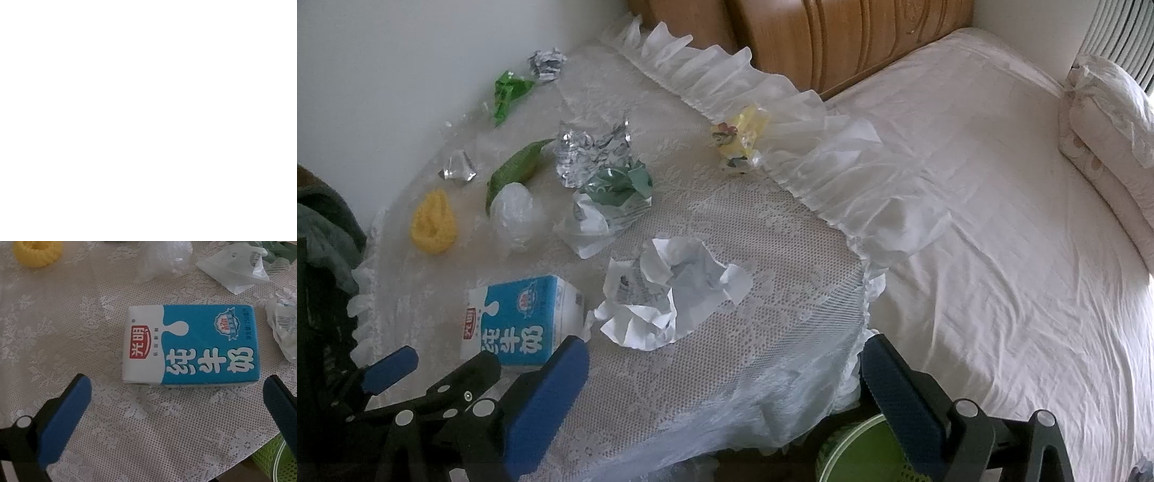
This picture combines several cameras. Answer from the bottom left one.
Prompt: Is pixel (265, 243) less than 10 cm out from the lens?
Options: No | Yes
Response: No

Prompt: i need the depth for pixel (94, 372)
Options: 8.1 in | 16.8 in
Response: 8.1 in

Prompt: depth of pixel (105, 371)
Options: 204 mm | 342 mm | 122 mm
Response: 204 mm

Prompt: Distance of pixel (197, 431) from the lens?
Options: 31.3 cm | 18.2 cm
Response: 18.2 cm

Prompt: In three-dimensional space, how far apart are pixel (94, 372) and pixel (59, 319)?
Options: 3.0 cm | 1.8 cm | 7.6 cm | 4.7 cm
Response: 7.6 cm

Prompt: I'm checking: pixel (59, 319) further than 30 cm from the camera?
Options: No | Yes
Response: No

